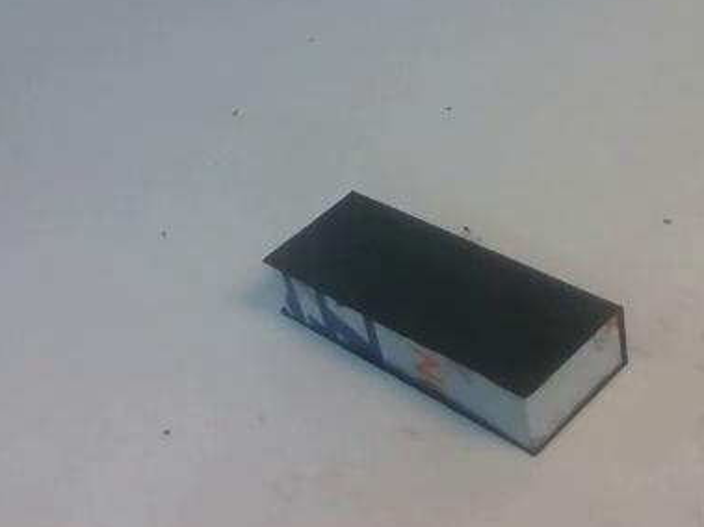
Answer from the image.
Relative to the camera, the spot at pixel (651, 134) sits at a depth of 0.649m.
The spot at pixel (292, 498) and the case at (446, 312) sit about 0.108m from each other.
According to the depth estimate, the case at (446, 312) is 0.510m from the camera.
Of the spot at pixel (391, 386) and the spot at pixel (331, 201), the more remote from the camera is the spot at pixel (331, 201).
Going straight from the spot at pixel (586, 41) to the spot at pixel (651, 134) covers 0.114m.
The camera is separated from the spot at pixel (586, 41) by 0.737m.
